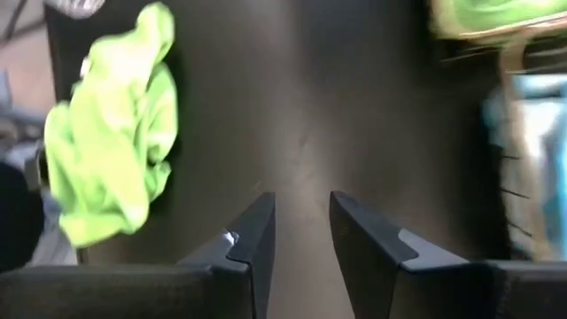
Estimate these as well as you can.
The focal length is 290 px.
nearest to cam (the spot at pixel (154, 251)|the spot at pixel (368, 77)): The spot at pixel (368, 77)
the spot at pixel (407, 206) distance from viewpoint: 31.1 centimetres
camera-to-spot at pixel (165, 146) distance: 37.4 centimetres
